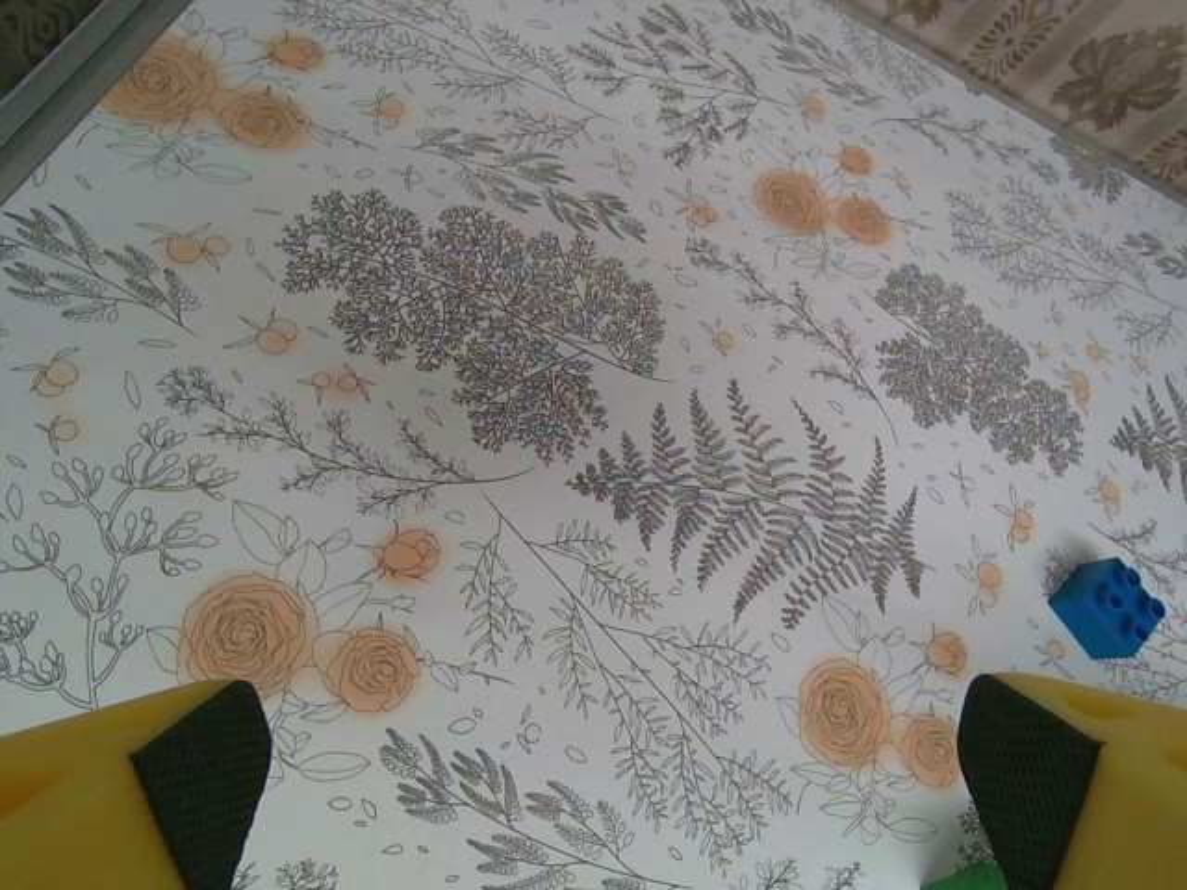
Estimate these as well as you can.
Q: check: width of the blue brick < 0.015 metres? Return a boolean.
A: False
